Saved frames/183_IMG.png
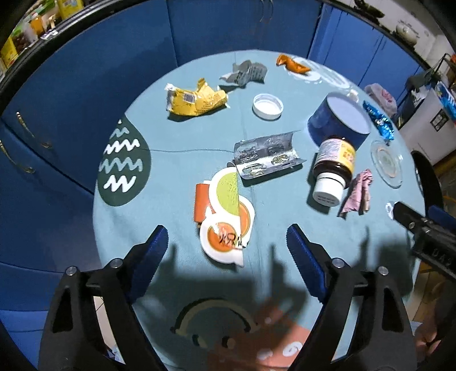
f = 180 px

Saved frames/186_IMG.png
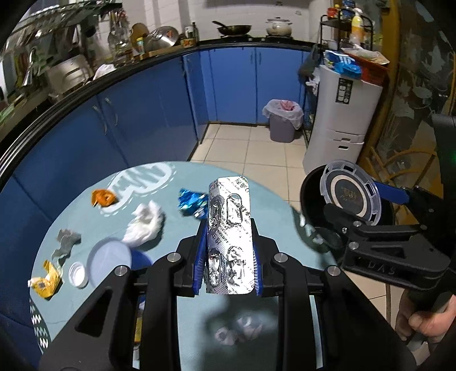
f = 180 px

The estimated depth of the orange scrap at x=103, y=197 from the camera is 0.266 m.
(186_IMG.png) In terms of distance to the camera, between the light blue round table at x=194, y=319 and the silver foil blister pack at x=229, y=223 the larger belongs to the light blue round table.
